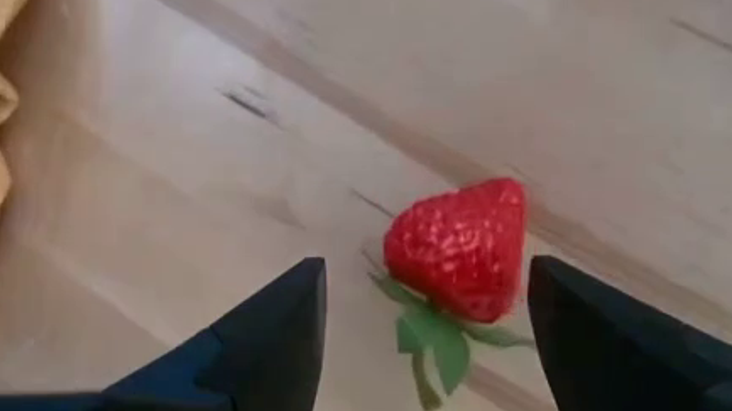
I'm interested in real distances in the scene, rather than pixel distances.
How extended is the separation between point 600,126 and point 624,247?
0.096 ft

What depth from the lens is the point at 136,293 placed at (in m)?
0.164

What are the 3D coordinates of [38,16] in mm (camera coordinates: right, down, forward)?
(-94, -55, 157)

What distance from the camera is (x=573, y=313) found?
0.085 m

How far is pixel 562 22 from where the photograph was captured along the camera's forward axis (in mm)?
123

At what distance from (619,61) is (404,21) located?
0.166ft

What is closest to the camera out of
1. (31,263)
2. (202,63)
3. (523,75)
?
(523,75)

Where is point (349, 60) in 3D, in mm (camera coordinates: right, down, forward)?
(-4, -37, 137)

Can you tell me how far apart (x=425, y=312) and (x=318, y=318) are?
0.052 m

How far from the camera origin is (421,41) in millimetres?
131

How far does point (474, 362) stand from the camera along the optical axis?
141 mm

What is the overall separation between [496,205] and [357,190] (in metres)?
0.038

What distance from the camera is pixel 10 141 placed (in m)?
0.166

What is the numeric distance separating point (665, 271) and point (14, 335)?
7.50 inches

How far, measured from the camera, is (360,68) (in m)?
0.136

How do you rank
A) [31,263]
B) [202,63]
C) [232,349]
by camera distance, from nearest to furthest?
[232,349] < [202,63] < [31,263]

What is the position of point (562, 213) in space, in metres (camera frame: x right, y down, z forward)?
(0.047, 0.002, 0.130)

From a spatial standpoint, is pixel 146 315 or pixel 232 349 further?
pixel 146 315

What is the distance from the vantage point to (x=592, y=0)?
12.0cm

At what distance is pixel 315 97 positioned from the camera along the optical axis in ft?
0.461

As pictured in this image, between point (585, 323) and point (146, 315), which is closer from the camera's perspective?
point (585, 323)

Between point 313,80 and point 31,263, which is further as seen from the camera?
point 31,263

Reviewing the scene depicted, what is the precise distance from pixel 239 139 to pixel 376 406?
0.081 metres
